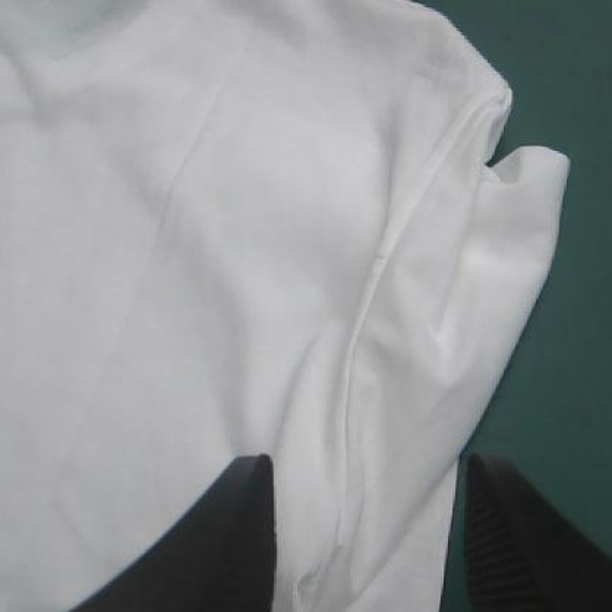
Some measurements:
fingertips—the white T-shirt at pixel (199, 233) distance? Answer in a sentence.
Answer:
Right now, the white T-shirt is 21 centimeters from the gripper tips.
